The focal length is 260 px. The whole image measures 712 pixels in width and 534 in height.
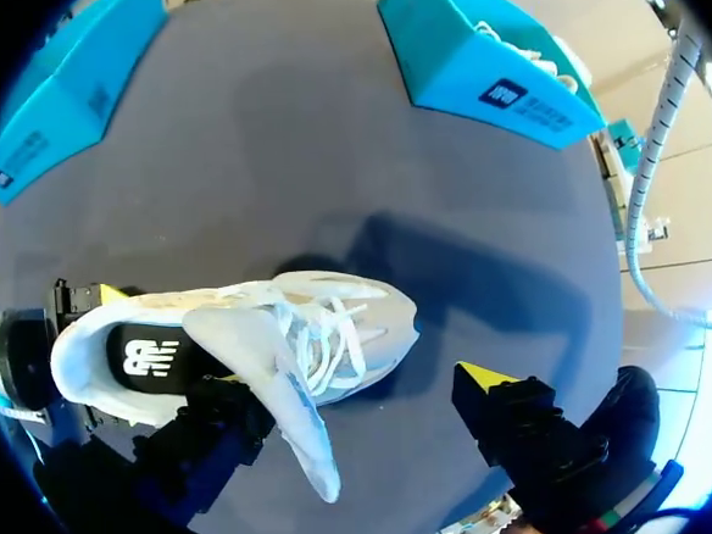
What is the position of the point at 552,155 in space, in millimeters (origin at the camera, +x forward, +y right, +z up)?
(362, 385, 226)

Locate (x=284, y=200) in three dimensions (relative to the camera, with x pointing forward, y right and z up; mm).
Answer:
(226, -66, 61)

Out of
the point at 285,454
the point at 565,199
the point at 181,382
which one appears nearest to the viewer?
the point at 181,382

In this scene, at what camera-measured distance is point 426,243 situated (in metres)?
0.260

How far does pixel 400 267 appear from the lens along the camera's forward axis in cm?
25.0

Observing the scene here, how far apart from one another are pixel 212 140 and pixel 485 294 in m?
0.348

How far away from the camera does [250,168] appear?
21.9 centimetres

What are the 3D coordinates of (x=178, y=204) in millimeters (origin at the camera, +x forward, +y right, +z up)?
(198, -170, 60)

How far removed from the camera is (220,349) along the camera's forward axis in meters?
0.081

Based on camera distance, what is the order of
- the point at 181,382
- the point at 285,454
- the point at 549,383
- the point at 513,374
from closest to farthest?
the point at 181,382 < the point at 285,454 < the point at 513,374 < the point at 549,383

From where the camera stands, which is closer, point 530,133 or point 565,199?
point 530,133

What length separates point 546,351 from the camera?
0.305 meters

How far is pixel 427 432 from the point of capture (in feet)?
0.792

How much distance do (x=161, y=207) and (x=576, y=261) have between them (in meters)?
0.618

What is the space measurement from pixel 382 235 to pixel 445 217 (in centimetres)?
8.1

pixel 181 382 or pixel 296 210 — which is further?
pixel 296 210

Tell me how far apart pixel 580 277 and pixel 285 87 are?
0.569m

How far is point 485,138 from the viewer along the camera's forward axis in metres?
0.305

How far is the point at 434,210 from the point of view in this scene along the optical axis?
0.266 metres

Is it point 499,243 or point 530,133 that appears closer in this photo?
point 499,243

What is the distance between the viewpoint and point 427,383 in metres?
0.246

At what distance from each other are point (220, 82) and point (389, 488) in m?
0.525

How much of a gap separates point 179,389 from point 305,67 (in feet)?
1.185
